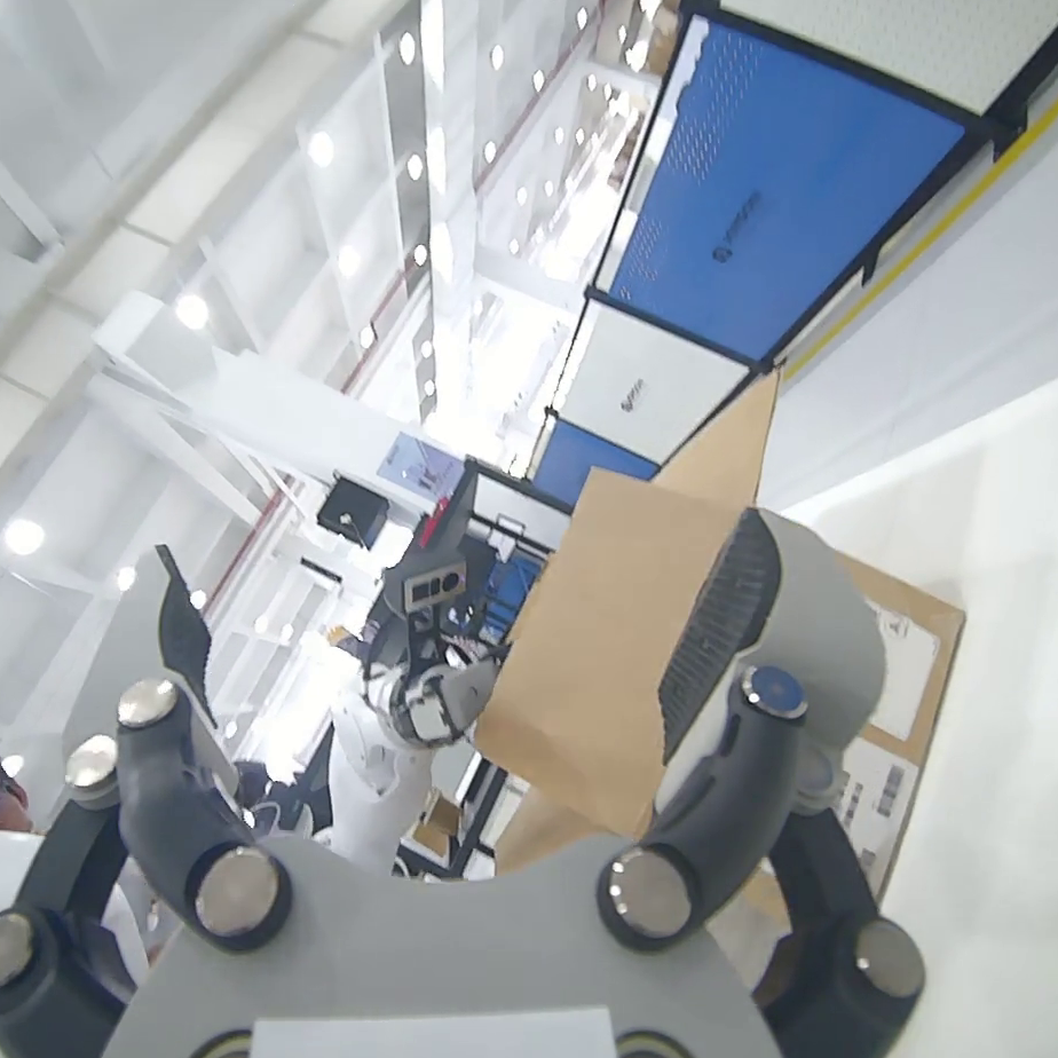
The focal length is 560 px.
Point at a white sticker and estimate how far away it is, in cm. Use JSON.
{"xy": [524, 1051], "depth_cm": 4.7}
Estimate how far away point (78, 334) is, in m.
3.37
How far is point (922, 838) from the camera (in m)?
0.32
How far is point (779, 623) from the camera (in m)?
0.07
